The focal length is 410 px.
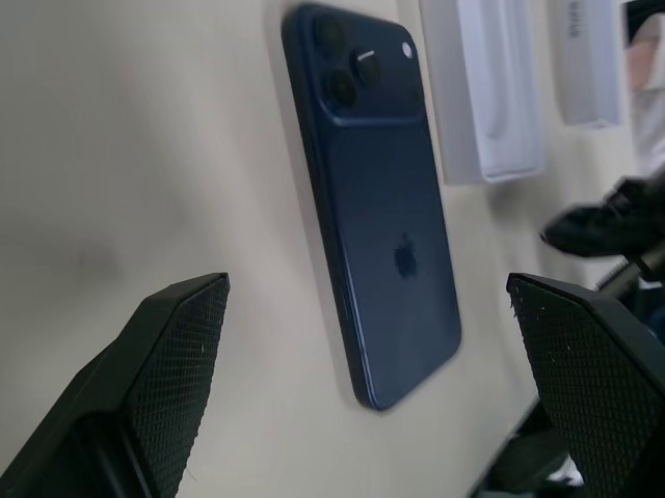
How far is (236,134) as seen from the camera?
125 mm

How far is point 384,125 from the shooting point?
0.171 meters

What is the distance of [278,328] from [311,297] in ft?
0.059

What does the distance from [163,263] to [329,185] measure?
0.066 metres

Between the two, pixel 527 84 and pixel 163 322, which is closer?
pixel 163 322

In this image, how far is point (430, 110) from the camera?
209 mm

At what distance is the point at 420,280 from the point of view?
187mm

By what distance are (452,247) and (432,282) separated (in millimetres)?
32

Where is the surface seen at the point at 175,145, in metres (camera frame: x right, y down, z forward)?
(-0.043, -0.029, 0.112)

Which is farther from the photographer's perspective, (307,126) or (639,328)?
(307,126)

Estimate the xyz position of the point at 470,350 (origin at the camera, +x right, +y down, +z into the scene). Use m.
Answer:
(0.076, 0.055, 0.226)

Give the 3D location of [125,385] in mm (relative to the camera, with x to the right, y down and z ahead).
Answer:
(-30, 19, 58)

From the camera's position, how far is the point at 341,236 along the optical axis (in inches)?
6.03

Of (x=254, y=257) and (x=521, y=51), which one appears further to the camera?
(x=521, y=51)

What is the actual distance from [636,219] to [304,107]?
21.0cm

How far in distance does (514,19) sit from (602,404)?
0.282 metres

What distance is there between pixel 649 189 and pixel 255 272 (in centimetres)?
24.5

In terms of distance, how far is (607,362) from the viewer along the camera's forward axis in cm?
6.6

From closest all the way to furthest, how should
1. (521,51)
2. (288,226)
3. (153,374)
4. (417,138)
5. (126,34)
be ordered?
(153,374) → (126,34) → (288,226) → (417,138) → (521,51)

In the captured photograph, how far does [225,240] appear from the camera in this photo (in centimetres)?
12.2

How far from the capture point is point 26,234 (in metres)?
0.087

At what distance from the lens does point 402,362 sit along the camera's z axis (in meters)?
0.175

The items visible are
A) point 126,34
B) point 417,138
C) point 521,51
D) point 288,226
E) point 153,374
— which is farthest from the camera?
point 521,51
